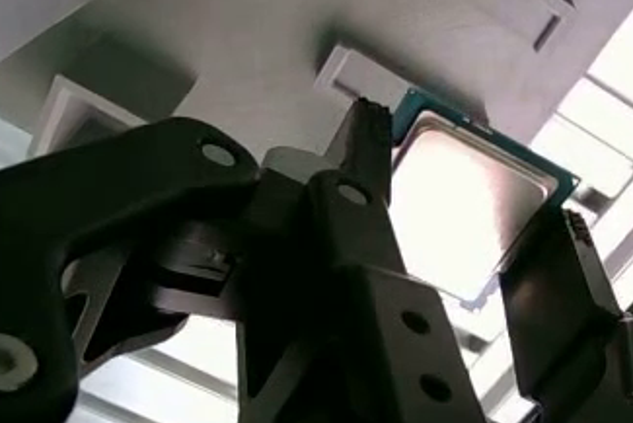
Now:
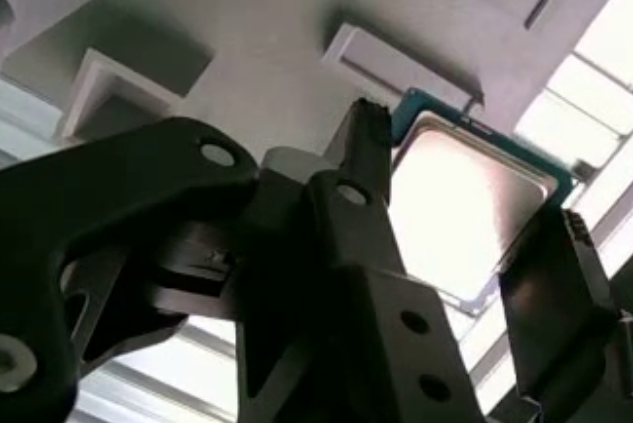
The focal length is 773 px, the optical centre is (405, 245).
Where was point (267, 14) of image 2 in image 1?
[254, 34]
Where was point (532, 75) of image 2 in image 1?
[542, 99]
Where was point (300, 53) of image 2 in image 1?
[290, 77]
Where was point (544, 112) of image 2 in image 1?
[555, 137]
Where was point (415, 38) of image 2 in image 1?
[415, 60]
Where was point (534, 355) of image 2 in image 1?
on the gripper
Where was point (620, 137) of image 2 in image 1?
out of view
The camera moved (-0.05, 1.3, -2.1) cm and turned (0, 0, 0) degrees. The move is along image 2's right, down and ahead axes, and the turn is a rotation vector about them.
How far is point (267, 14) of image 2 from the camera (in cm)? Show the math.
Match in image 1: (254, 34)
Lens distortion: small
Corrected for the turn = (254, 34) rotated by (0, 0, 0) degrees = (254, 34)
Parallax in y = 34 - 14 = 20 px
Pixels from centre = 34 - 245 = -211 px
Depth = (focal length * move down - pixels from centre * move ahead) / parallax = (773 * 1.3 - (-211) * (-2.1)) / 20 = (1004.9 - 443.1) / 20 = 561.8 / 20 = 28.1 cm
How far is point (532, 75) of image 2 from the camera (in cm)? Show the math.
Match in image 1: (542, 99)
Lens distortion: small
Corrected for the turn = (542, 99) rotated by (0, 0, 0) degrees = (542, 99)
Parallax in y = 99 - 75 = 24 px
Pixels from centre = 99 - 245 = -146 px
Depth = (focal length * move down - pixels from centre * move ahead) / parallax = (773 * 1.3 - (-146) * (-2.1)) / 24 = (1004.9 - 306.6) / 24 = 698.3 / 24 = 29.1 cm
